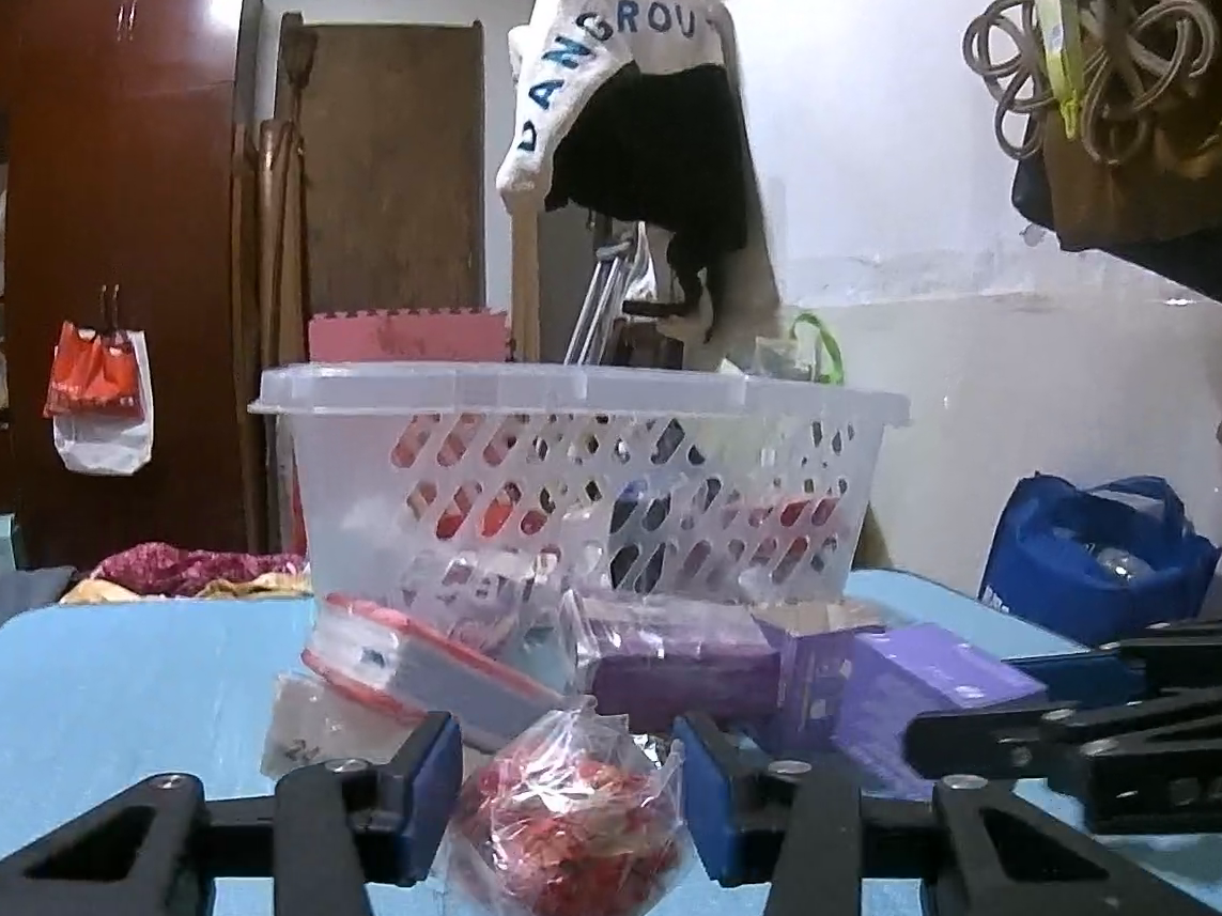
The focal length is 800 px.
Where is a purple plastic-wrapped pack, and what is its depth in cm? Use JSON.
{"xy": [656, 661], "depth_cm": 24.5}
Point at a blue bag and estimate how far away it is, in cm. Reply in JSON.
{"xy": [1048, 574], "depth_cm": 66.9}
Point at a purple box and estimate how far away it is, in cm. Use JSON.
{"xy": [912, 670], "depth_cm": 21.4}
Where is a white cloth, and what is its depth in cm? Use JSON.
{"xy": [615, 4], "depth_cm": 123.4}
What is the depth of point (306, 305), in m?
2.682
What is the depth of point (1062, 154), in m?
0.492
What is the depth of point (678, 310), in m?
1.518
